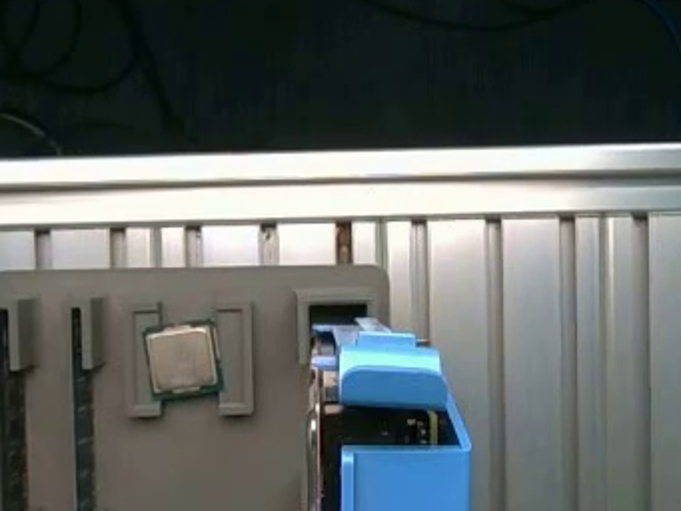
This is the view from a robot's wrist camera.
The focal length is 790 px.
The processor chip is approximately 3 centimetres in width.
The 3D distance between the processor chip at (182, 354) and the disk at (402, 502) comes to 30 centimetres.
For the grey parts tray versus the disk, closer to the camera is the disk.
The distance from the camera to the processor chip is 40 centimetres.
